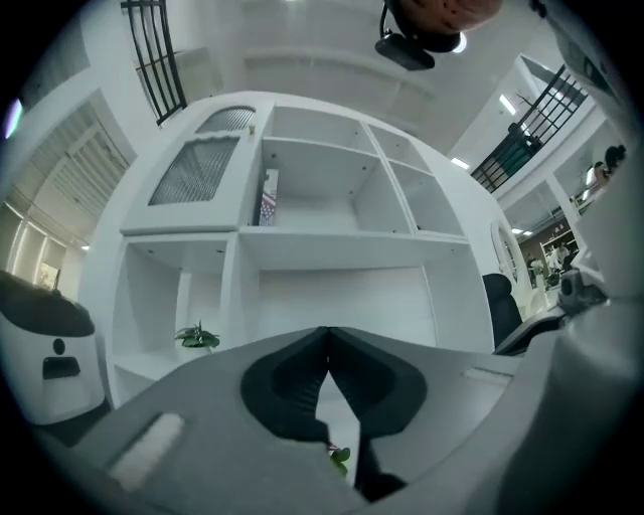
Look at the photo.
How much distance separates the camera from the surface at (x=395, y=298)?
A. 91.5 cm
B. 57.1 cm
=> B
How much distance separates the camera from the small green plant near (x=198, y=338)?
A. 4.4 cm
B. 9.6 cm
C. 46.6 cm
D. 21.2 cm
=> D
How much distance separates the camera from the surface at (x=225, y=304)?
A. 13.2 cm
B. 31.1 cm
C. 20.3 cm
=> C
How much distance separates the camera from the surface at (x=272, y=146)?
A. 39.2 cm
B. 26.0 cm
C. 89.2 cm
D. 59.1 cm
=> A
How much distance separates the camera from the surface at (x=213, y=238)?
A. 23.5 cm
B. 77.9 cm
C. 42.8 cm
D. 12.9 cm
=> A
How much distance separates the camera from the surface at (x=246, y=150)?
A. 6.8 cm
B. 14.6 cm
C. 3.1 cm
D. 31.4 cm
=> D
